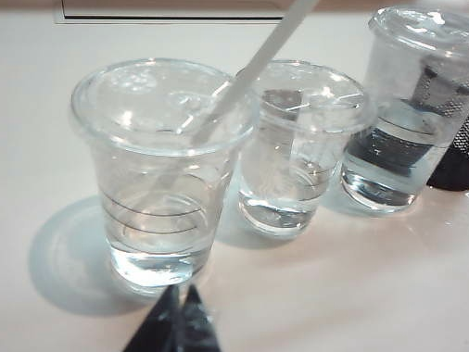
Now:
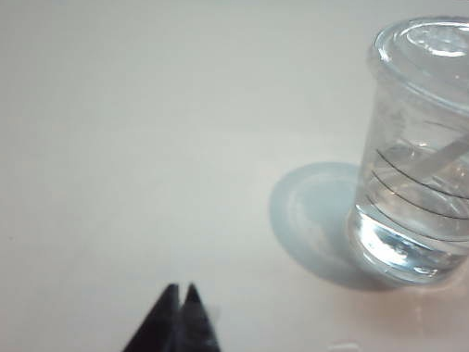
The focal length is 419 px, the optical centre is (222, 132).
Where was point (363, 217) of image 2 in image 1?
[114, 250]
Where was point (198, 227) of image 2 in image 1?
out of view
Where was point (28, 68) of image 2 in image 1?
out of view
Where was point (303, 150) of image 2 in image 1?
[75, 188]
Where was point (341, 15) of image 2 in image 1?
[125, 47]
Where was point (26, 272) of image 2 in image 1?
out of view
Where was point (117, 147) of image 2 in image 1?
out of view
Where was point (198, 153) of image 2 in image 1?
out of view
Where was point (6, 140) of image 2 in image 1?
out of view
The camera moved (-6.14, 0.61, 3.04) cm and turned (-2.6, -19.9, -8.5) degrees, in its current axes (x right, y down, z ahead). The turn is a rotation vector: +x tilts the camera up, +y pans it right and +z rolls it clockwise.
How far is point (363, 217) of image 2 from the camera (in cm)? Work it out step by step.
Match in image 1: (114, 250)
Lens distortion: small
Without the rotation = (114, 250) rotated by (2.6, 19.9, 8.5) degrees = (248, 220)
Disparity in x = 248 − 363 = -115 px
Pixels from centre = 248 − 222 = 26 px
Depth = (focal length × move right − pixels from centre × move ahead) ÷ disparity = (419 × (-6.14) − 26 × 3.04) ÷ (-115) = (-2572.66 − 79.04) ÷ (-115) = -2651.7 ÷ (-115) = 23.1 cm
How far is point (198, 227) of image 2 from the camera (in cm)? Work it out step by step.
Match in image 1: out of view, so can't triangulate
Depth by eye ≈ 26.0 cm
